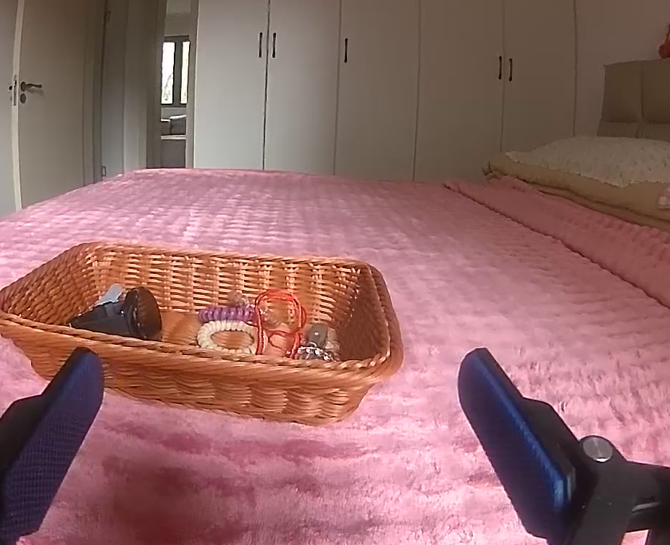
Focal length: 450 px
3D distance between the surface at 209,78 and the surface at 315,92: 0.53 meters
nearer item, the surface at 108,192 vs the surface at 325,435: The surface at 325,435
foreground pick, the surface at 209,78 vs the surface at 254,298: The surface at 254,298
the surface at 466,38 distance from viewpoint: 2.02 meters
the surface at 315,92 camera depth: 2.07 meters
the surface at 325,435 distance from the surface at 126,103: 4.09 meters
